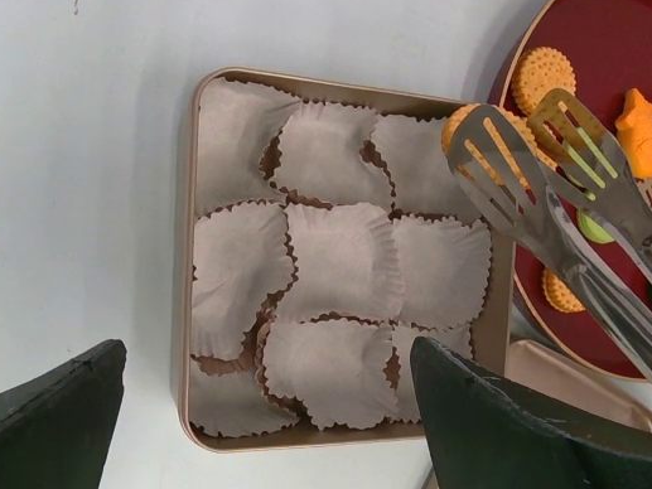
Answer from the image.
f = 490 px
Does the orange cookie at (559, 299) need to be pushed right or left to be horizontally centred in the photo? left
Looking at this image, if the gripper moves 36 cm forward, will the fingertips travel beyond the red plate at (612, 29)? Return a boolean. true
Should the robot move its gripper left or right to line up with the red plate at (612, 29)? right
relative to the red plate at (612, 29), is the orange cookie down or up in the photo down
